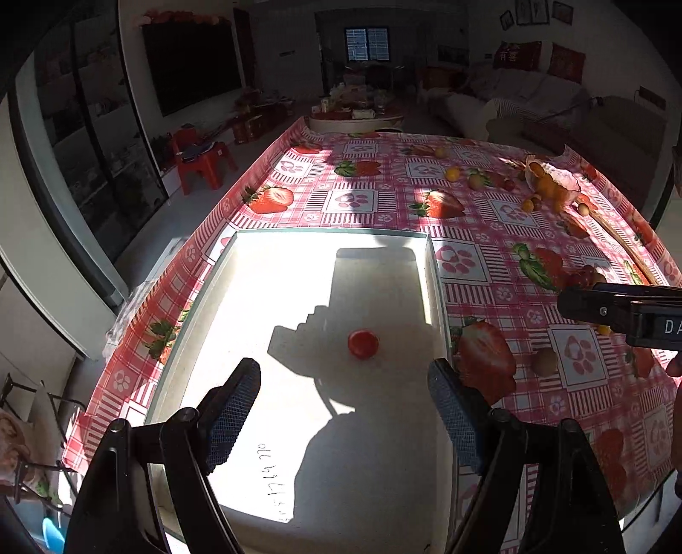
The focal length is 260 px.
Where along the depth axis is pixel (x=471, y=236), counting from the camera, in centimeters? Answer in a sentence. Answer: Looking through the camera, pixel (x=471, y=236) is about 29.6 centimeters away.
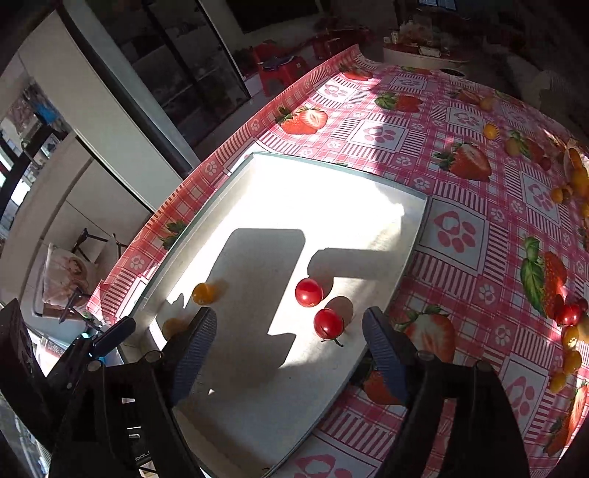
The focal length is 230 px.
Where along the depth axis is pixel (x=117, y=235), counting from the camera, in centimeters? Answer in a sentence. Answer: Looking through the camera, pixel (x=117, y=235) is about 112.0 centimeters away.
